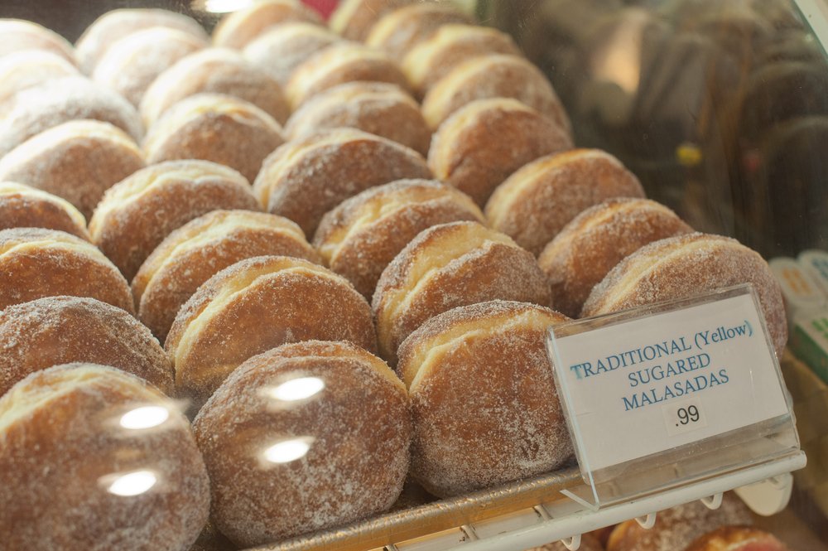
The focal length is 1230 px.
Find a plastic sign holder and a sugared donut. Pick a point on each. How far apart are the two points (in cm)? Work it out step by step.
Plastic sign holder: pixel (671, 394), depth ≈ 49.8 cm
Sugared donut: pixel (262, 317), depth ≈ 51.2 cm
Offset in the image plane ≈ 17.0 cm
Depth offset = 51.2 - 49.8 = 1.4 cm
Total distance = √(offset in the image plane² + depth offset²) = √(17.0² + 1.4²) = 17.1 cm
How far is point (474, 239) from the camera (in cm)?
56.8
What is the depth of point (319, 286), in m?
0.53
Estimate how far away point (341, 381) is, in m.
0.48
